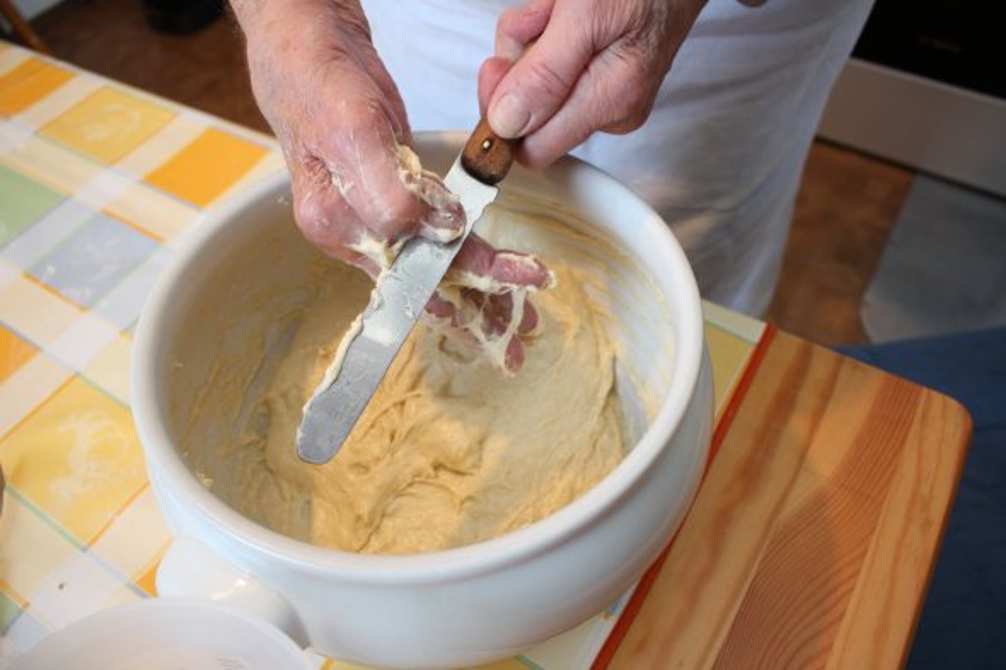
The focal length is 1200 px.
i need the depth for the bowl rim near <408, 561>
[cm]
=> 56.4
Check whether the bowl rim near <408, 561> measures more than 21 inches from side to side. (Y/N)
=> N
